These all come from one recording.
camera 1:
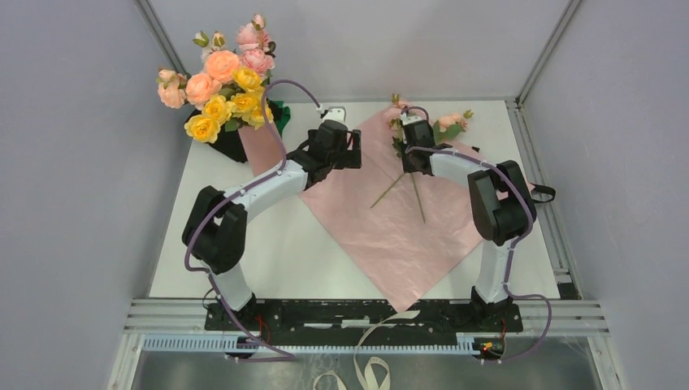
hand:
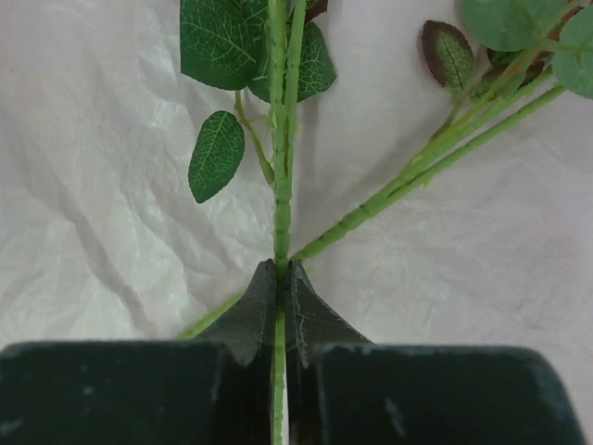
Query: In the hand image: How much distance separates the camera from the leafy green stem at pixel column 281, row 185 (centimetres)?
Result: 13.5 cm.
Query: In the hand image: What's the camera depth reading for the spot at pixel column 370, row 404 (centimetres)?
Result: 3.1 cm.
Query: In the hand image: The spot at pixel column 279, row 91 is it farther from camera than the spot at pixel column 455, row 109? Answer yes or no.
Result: No.
